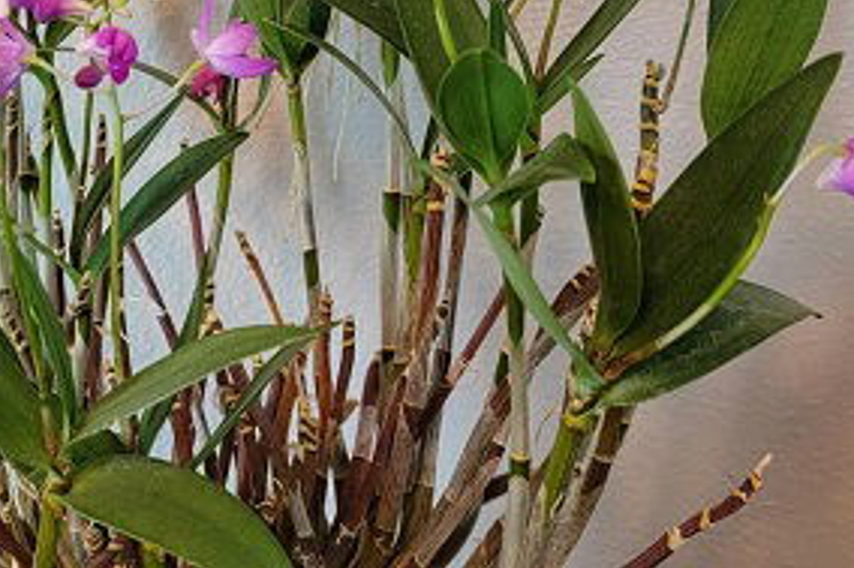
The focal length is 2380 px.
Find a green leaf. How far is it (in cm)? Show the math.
Location: (723, 208)
Edge pixels: (626, 353), (822, 58)
Apparent size = √((822 − 626)² + (353 − 58)²) = 354 px
Physical size ≈ 8.3 cm
Distance = focal length × physical size ÷ apparent size = 2380 × 8.3 ÷ 354 = 55.8 cm
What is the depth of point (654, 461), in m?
0.83
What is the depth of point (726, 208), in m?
0.56
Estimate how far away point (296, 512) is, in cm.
66.9
